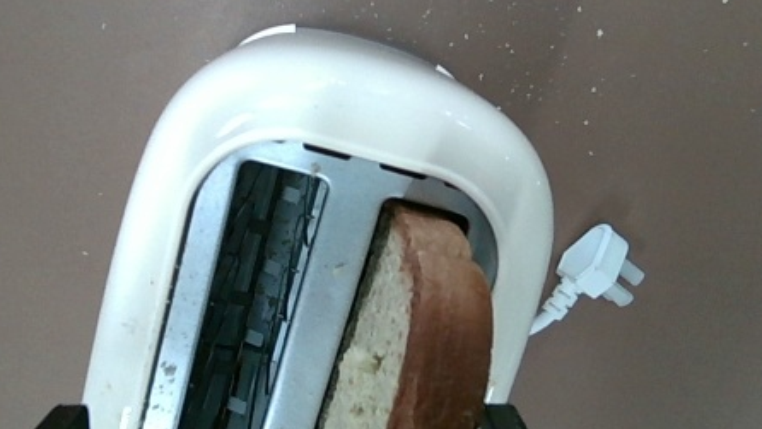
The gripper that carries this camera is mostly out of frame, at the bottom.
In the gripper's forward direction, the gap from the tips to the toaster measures 2.3 centimeters.
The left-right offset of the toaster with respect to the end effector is 0.4 centimeters left.
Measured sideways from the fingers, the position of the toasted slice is 2.7 centimeters right.
